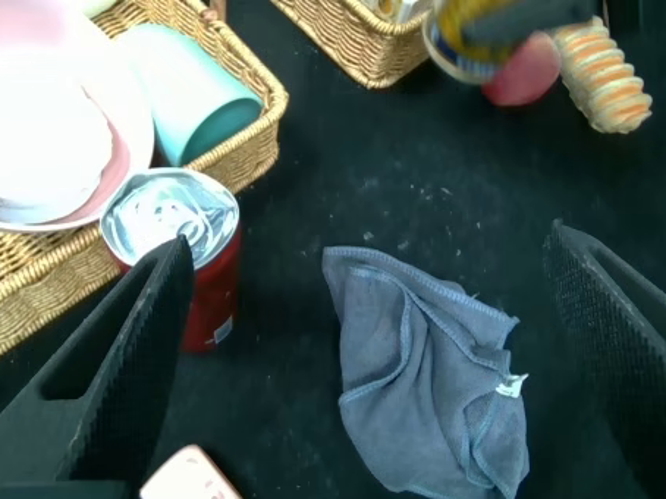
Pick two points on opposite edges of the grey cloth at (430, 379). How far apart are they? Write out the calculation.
True size: about 10.8 cm
Edge pixels: (344, 388), (508, 371)
Apparent size = sqrt((508 - 344)^2 + (388 - 371)^2) = 165 px
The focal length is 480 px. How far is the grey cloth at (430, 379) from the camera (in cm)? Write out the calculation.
Depth = focal length * true size / apparent size = 480 * 10.8 / 165 = 31.4 cm
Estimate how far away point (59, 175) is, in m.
0.284
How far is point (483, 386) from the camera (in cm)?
30.4
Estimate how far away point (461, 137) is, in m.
0.438
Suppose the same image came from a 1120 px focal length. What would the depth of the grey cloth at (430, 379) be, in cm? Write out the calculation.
Depth = focal length * true size / apparent size = 1120 * 10.8 / 165 = 73.3 cm
